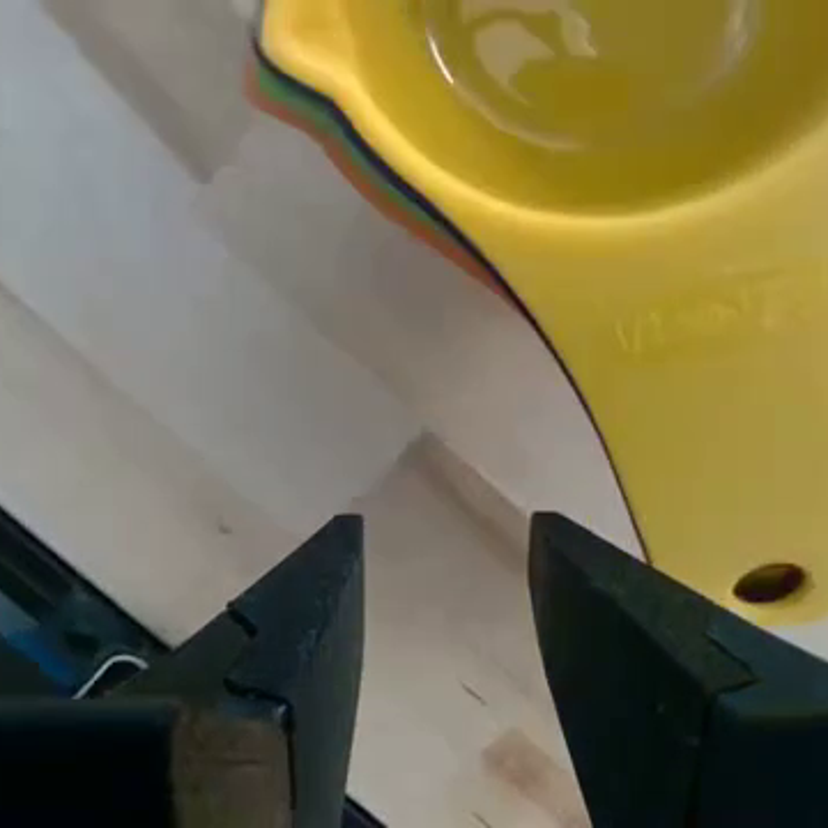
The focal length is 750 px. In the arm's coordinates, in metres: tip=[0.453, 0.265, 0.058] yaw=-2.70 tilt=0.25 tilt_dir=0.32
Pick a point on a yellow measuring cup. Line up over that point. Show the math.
Yellow measuring cup: pixel (608, 194)
Where the gripper would land: (500, 417)
Error right in the image ≈ 0.015 m
Error up in the image ≈ 0.049 m
Image right, in the arm's axes = (cos(yaw), sin(yaw)) = (cos(-2.70), sin(-2.70)) = (-0.904, -0.427)
Image up, in the arm's axes = (-sin(yaw), cos(yaw)) = (0.427, -0.904)
Move = error right × image right + error up × image up = 0.015 × (-0.904, -0.427) + 0.049 × (0.427, -0.904) = (0.007, -0.051) m
Goal = tip + move = (0.453, 0.265) + (0.007, -0.051) = (0.460, 0.214) m
Distance to move = √(0.007² + (-0.051)²) = 0.051 m
Already lined up (within 0.02 m)? 0.051 ≥ 0.02, so no
